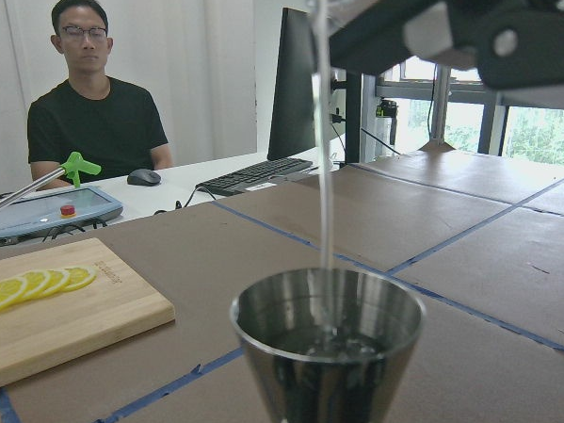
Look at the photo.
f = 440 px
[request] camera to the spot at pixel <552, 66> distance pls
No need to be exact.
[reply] Roughly 8 centimeters from the viewpoint.
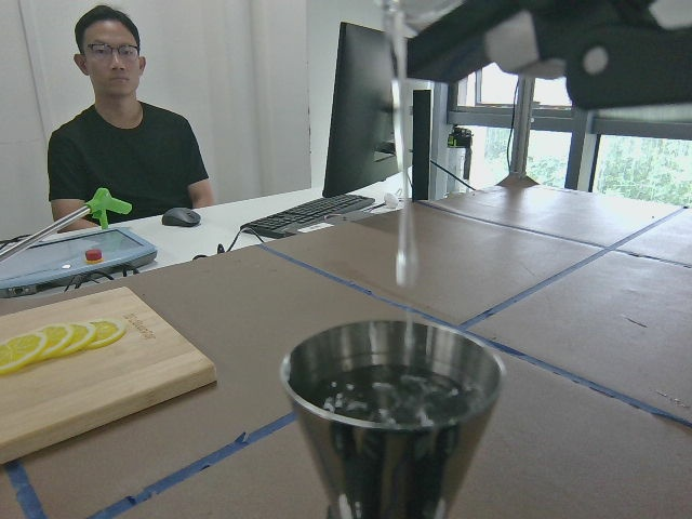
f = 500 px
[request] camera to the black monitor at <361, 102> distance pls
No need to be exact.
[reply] Roughly 99 centimeters from the viewpoint.
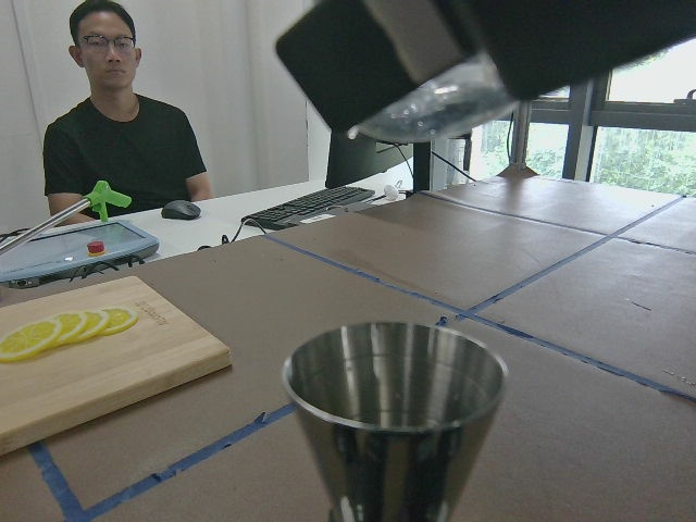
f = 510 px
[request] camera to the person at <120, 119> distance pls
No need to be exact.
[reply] Roughly 159 centimeters from the viewpoint.
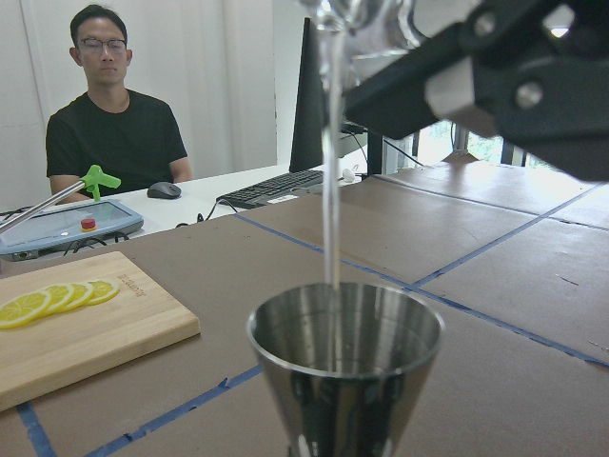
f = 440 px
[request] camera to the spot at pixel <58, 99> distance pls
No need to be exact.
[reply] Roughly 226 centimeters from the viewpoint.
